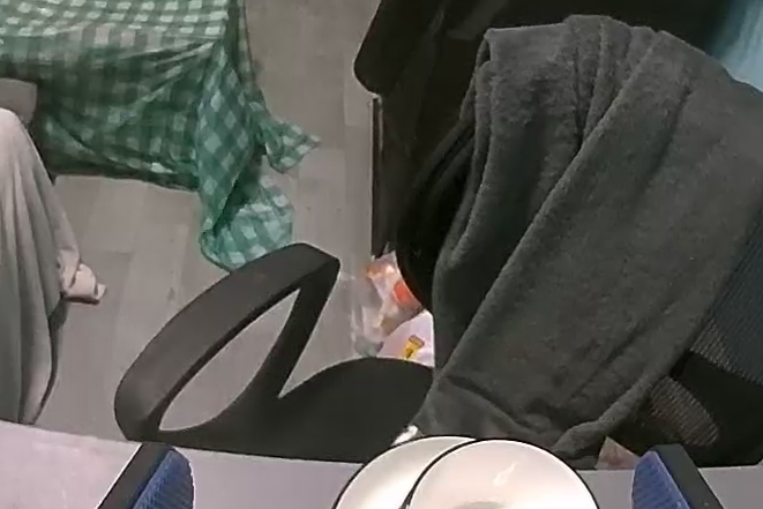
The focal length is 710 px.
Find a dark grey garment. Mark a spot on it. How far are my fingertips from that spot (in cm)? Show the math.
Where the fingertips would meet: at (406, 449), depth ≈ 13.1 cm
Dark grey garment: at (621, 164), depth ≈ 60.3 cm
Forward = object depth - fingertip depth = 60.3 - 13.1 = 47.2 cm
Right of the fingertips ≈ 18.9 cm
Down from the fingertips ≈ -12.4 cm
Distance = √(forward² + right² + down²) = √(47.2² + 18.9² + (-12.4)²) = 52.3 cm
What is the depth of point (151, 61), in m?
1.37
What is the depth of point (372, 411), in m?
0.76
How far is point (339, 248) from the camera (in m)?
1.56
